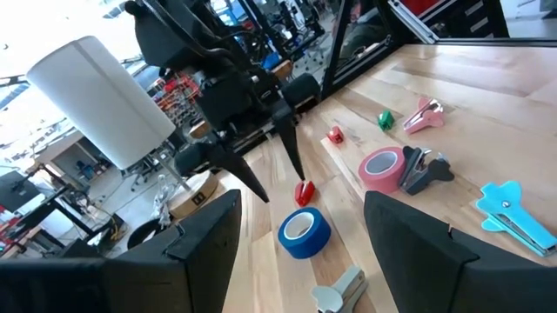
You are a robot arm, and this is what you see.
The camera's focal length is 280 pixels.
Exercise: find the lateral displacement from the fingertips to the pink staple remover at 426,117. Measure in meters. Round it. From here, 0.19 m right.
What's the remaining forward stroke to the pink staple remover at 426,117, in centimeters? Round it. Something like 28 cm.
